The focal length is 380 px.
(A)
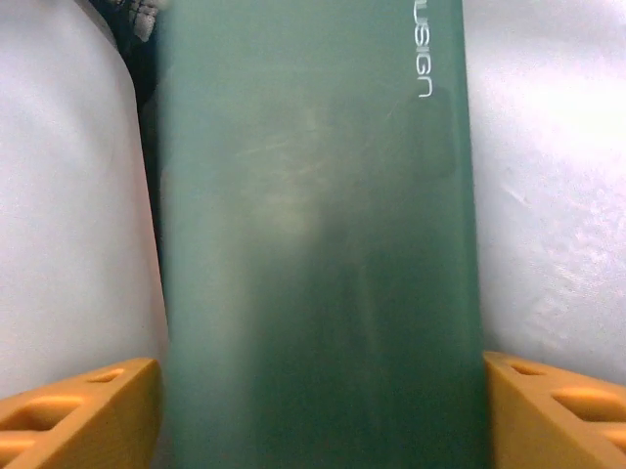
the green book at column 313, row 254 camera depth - 3.2 in
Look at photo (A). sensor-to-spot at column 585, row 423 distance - 2.4 in
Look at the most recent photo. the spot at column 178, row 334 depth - 3.3 in
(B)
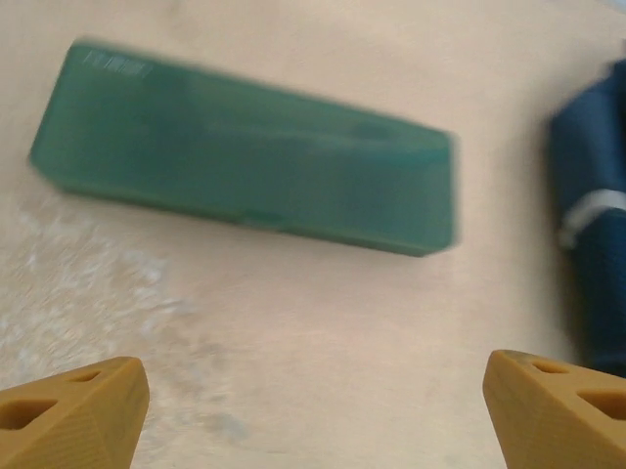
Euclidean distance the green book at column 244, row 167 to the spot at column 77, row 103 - 3.0 in
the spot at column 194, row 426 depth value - 6.4 in
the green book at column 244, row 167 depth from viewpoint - 6.9 in
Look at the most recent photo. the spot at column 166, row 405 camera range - 6.4 in
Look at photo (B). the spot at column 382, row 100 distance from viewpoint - 9.5 in
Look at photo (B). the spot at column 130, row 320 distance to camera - 6.6 in
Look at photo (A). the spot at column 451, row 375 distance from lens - 3.2 in
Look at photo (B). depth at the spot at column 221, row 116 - 7.1 in
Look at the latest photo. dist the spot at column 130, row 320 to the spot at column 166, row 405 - 1.6 in
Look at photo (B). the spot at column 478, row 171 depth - 9.5 in
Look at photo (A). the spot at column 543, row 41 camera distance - 4.0 in
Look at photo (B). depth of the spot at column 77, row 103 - 6.5 in
